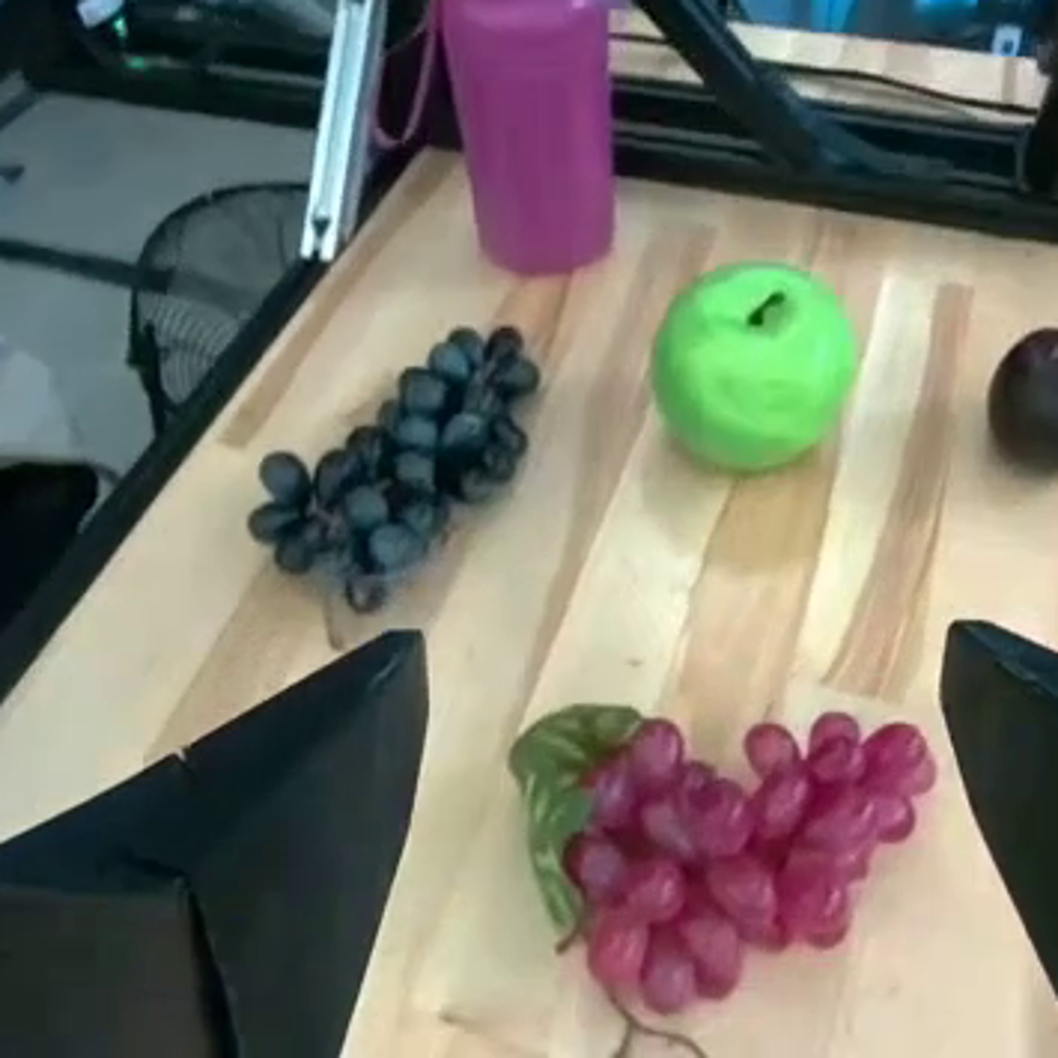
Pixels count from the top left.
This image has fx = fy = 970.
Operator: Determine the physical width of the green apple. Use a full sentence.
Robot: A grasp on the green apple requires a jaw opening of about 3.0 inches.
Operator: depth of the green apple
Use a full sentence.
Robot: The green apple is at a depth of 14.2 inches.
